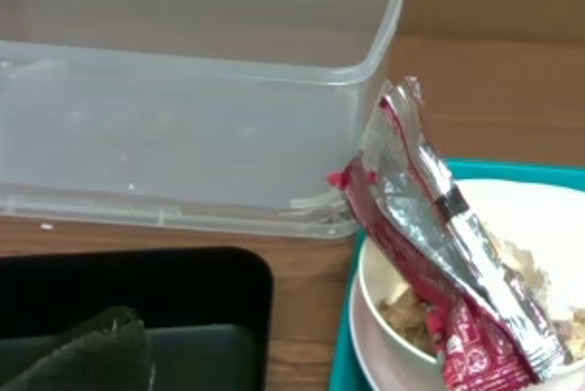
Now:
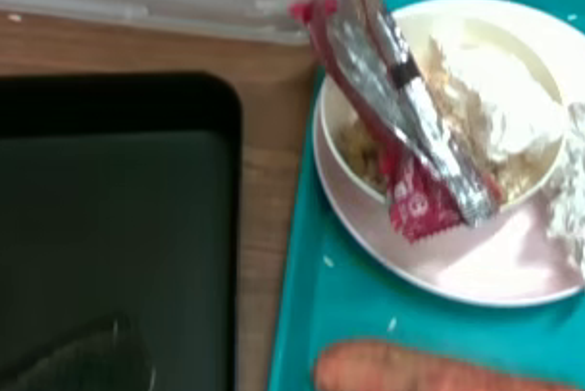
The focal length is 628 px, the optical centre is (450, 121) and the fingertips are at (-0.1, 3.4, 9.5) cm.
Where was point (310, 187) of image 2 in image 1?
[346, 376]
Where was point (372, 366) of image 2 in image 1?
out of view
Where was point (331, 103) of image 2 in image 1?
[371, 272]
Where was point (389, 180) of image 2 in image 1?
[440, 337]
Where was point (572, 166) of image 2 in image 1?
out of view
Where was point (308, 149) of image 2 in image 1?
[344, 333]
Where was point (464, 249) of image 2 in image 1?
out of view
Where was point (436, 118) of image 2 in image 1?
[488, 254]
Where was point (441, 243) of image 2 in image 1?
out of view
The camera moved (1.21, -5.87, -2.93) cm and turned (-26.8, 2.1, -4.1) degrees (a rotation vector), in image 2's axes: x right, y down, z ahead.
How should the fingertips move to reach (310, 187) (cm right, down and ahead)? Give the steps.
Match in image 1: (346, 376)
Lens distortion: small
With the camera's turn undone = (346, 376) rotated by (26.8, -2.1, 4.1) degrees = (323, 62)
Parallax in y = 62 - 187 = -125 px
Pixels from centre = 62 - 121 = -59 px
Depth = (focal length × move down - pixels from centre × move ahead) / parallax = (628 × (-5.87) - (-59) × (-2.93)) / (-125) = (-3686.36 - 172.87) / (-125) = -3859.23 / (-125) = 30.9 cm
Right of the camera = (x - centre x) × depth / focal length = (310 - 450) × 30.9 / 628 = -6.9 cm
Down from the camera = (y - centre y) × depth / focal length = (187 - 121) × 30.9 / 628 = 3.2 cm
From the fingertips = (right, down, depth) - fingertips = (-6.9, 3.2, 30.9) - (-0.1, 3.4, 9.5) = (-6.8, -0.2, 21.4) cm
Between the fingers? no
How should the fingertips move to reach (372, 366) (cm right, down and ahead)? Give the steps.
Match in image 1: out of view, so can't triangulate
Depth ≈ 25.4 cm
Right of the camera = (x - centre x) × depth / focal length = (372 - 450) × 25.4 / 628 = -3.2 cm
Down from the camera = (y - centre y) × depth / focal length = (366 - 121) × 25.4 / 628 = 9.9 cm
From the fingertips = (right, down, depth) - fingertips = (-3.2, 9.9, 25.4) - (-0.1, 3.4, 9.5) = (-3.1, 6.5, 15.9) cm
Between the fingers? no
